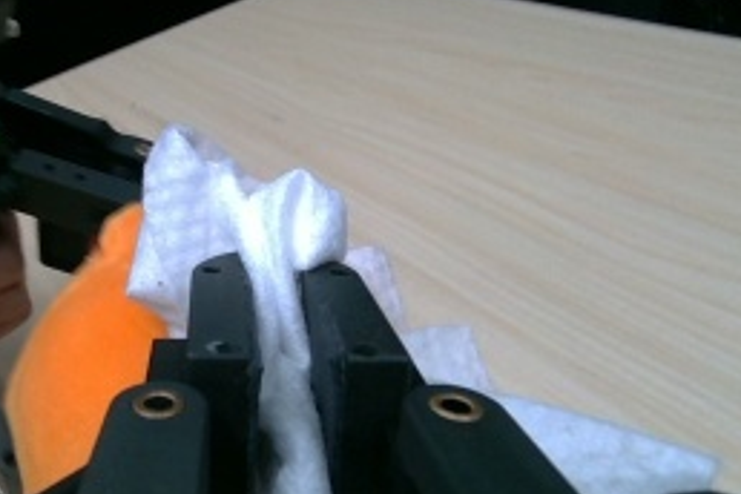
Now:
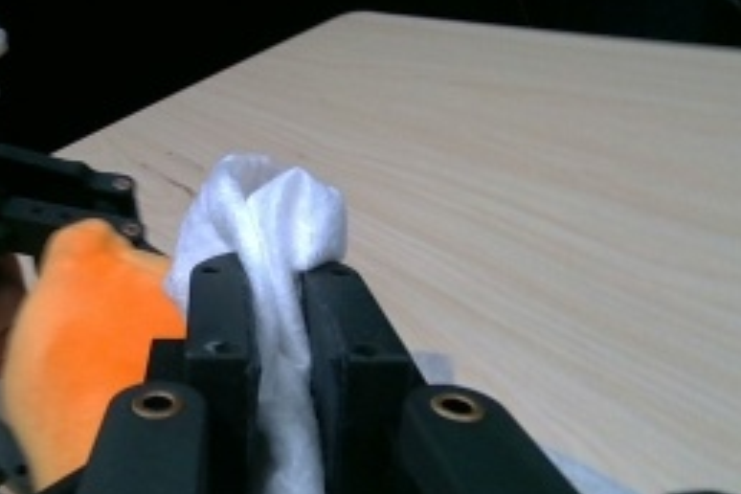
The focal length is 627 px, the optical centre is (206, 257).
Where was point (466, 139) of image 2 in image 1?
[450, 110]
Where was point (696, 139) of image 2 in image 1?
[684, 125]
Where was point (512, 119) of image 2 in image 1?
[497, 92]
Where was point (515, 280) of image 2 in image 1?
[502, 265]
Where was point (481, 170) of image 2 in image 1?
[465, 145]
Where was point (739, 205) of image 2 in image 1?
[729, 197]
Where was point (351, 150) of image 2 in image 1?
[329, 115]
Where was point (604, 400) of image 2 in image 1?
[597, 400]
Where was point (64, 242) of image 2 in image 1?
moved
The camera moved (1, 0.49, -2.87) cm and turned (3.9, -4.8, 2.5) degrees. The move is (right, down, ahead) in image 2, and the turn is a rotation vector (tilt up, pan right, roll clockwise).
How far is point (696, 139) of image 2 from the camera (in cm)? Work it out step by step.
Match in image 1: (684, 125)
Lens distortion: small
With the camera's turn undone = (684, 125) rotated by (-3.9, 4.8, -2.5) degrees = (760, 138)
Shift in x = 760 − 696 = 64 px
Pixels from centre = 760 − 206 = 554 px
Depth = (focal length × move right − pixels from centre × move ahead) ÷ shift = (627 × 1 − 554 × (-2.87)) ÷ 64 = (627 − (-1589.98)) ÷ 64 = 2216.98 ÷ 64 = 34.6 cm
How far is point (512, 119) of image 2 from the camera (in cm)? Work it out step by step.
Match in image 1: (497, 92)
Lens distortion: small
With the camera's turn undone = (497, 92) rotated by (-3.9, 4.8, -2.5) degrees = (551, 117)
Shift in x = 551 − 512 = 39 px
Pixels from centre = 551 − 206 = 345 px
Depth = (focal length × move right − pixels from centre × move ahead) ÷ shift = (627 × 1 − 345 × (-2.87)) ÷ 39 = (627 − (-990.15)) ÷ 39 = 1617.15 ÷ 39 = 41.5 cm
